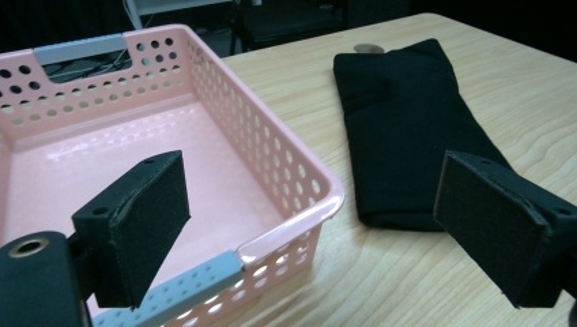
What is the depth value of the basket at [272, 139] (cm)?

20.8 centimetres.

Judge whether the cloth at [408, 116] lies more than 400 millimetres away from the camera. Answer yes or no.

No.

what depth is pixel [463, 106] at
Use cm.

28.2 centimetres.

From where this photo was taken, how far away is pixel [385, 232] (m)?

0.234 metres.

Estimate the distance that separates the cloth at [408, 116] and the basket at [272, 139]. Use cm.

13.7 centimetres.

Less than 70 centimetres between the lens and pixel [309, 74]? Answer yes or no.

Yes.

